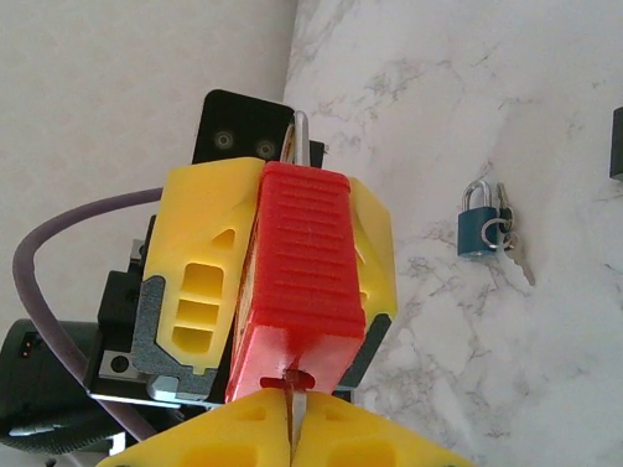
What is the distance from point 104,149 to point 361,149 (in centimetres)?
43.2

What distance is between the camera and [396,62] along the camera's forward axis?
402 mm

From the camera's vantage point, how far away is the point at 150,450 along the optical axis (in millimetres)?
67

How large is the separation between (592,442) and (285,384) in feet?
0.546

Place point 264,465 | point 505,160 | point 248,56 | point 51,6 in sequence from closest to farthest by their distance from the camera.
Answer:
point 264,465, point 505,160, point 51,6, point 248,56

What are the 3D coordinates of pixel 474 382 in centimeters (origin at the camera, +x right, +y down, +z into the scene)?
(8.7, 7.9, 26.5)

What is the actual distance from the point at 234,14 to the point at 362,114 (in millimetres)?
428

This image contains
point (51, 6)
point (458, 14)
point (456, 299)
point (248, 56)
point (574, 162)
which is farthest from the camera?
point (248, 56)

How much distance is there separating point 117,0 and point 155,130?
0.646 ft

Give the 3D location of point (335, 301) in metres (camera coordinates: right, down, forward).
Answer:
(0.004, 0.012, 0.088)

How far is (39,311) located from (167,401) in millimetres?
59

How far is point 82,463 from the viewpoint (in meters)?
0.250

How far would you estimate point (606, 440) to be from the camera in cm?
19.5

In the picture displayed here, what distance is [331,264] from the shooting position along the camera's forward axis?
0.307ft

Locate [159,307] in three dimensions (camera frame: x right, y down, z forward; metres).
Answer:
(-0.040, 0.019, 0.126)

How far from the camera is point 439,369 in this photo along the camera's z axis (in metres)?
0.295

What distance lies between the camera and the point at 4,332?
2.142 ft

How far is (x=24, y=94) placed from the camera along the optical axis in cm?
65.3

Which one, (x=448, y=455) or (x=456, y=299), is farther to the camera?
(x=456, y=299)

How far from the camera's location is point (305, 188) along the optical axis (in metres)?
0.106

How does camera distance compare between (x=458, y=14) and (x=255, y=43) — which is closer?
(x=458, y=14)

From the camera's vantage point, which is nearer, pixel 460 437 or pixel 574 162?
pixel 574 162

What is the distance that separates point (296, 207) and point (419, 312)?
9.41 inches
